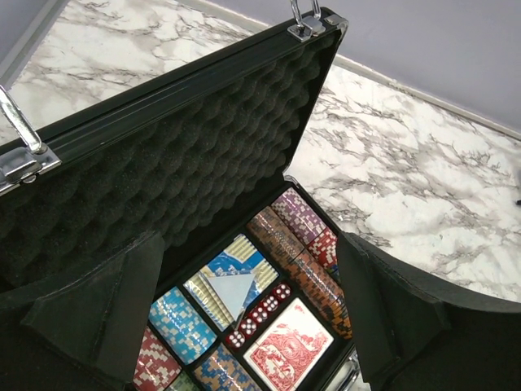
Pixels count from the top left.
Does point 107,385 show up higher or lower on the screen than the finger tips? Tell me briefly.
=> In the photo, point 107,385 appears lower than the finger tips.
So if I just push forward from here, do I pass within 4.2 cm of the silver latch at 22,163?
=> no
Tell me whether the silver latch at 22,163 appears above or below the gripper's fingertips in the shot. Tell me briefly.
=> In the shot, the silver latch at 22,163 is above the gripper's fingertips.
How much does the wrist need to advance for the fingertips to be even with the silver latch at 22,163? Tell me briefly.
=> 1.3 cm along the approach axis.
